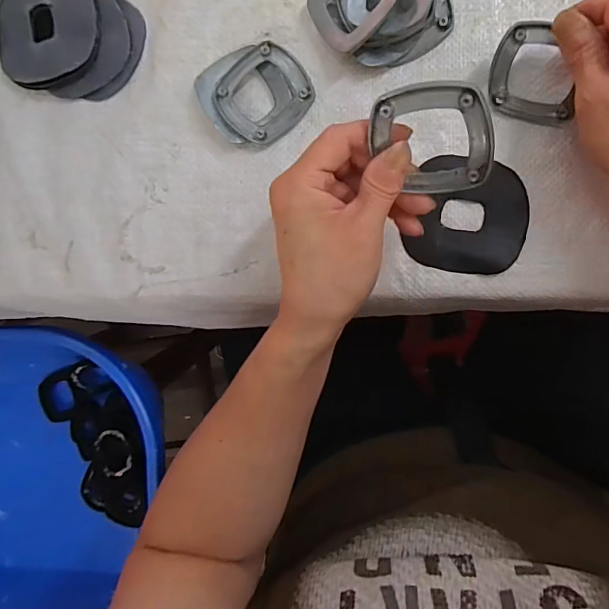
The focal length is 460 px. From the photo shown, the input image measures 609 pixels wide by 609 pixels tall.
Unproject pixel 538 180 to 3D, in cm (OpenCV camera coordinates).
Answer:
(15.3, -8.1, 27.3)

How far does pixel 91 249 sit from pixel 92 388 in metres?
0.353

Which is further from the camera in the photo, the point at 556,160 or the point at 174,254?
the point at 174,254

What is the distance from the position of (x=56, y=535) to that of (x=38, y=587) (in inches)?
2.89

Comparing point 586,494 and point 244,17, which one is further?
point 586,494

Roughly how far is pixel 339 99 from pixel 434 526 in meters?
0.285

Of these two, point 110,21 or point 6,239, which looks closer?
point 110,21

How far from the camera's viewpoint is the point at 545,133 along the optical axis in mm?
271

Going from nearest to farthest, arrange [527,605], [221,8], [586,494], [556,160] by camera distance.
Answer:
[527,605]
[556,160]
[221,8]
[586,494]

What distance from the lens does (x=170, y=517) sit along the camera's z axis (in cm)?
30.5

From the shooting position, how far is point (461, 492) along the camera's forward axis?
1.027 feet

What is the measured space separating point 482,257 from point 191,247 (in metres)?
0.200

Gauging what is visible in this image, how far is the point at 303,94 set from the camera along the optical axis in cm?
29.2

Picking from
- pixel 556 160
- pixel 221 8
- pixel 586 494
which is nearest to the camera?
pixel 556 160

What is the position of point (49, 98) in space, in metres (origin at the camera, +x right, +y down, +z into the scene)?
(-0.185, -0.154, 0.342)

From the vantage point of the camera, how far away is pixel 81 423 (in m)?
0.671

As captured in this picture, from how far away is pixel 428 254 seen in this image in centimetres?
29.7

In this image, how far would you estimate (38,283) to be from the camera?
37.0cm

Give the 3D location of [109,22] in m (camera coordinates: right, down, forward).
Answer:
(-0.139, -0.204, 0.322)

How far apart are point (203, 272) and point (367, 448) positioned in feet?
0.664

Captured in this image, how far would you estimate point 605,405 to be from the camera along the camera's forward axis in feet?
1.363

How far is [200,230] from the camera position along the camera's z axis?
328 millimetres

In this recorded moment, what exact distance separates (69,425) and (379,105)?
0.622 m
